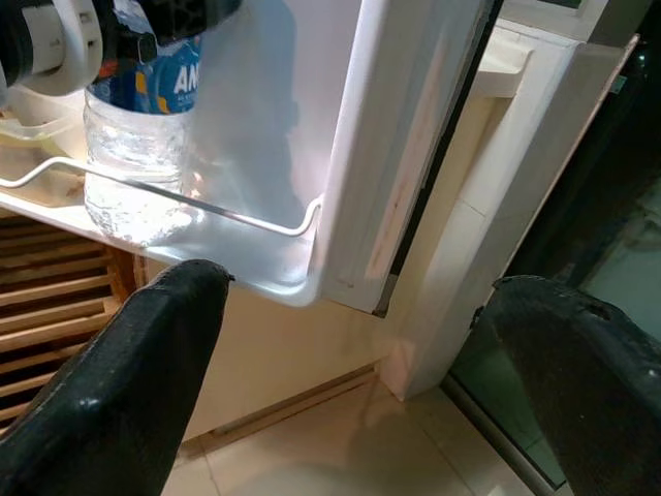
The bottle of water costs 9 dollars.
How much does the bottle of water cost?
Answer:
The bottle of water costs 9 dollars.
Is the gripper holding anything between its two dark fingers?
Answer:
No, the two dark fingers are open with nothing held between them.
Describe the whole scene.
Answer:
Two dark gripper fingers reach into view in front of an open white door that looks like a fridge door. A clear bottle stands on the door's shelf behind a thin rail. Below and behind are wooden slats, a pale tiled floor and a dark glass panel on the right.
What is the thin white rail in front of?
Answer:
The clear plastic bottle
The blue label seen at x=177, y=81 or pixel x=29, y=411, which one's closer?
Answer:
pixel x=29, y=411
